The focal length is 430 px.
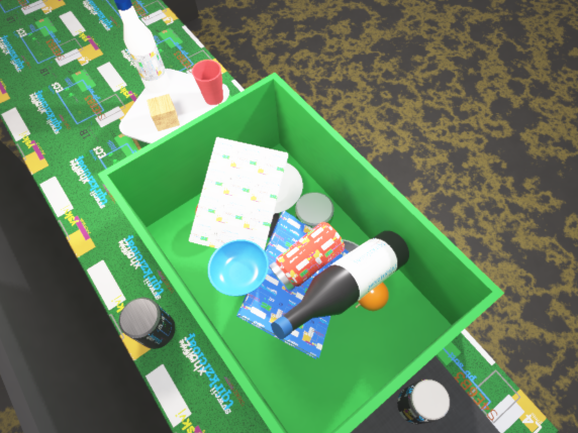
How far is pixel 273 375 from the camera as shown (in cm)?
82.9

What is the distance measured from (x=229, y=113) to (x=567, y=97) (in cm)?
196.0

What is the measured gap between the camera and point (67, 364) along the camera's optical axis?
0.956m

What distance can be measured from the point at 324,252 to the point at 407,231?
0.163 m

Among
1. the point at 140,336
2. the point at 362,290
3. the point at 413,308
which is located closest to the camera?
the point at 362,290

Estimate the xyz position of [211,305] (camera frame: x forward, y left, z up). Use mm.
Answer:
(898, 159, -184)

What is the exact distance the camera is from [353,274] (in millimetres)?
714

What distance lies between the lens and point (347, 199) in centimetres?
93.3

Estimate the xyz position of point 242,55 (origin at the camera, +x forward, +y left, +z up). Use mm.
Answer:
(2316, 249, 858)

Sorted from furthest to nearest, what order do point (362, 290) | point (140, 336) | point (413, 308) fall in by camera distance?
point (413, 308), point (140, 336), point (362, 290)

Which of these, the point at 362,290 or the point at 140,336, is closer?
the point at 362,290

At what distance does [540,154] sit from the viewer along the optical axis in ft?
6.414

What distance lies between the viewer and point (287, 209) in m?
0.995

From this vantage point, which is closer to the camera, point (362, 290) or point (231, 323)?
point (362, 290)

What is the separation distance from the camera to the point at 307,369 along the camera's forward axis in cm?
83.1

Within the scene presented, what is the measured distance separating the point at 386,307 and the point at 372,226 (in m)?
0.168

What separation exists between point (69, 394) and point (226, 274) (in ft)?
1.387

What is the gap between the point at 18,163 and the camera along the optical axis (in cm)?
178.3

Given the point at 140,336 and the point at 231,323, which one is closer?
the point at 140,336

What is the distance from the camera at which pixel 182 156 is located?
2.918 feet

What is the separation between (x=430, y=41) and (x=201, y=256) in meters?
1.953

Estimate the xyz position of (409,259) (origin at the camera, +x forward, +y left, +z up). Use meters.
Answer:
(0.847, -0.237, -0.086)

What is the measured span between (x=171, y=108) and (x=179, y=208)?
8.82 inches
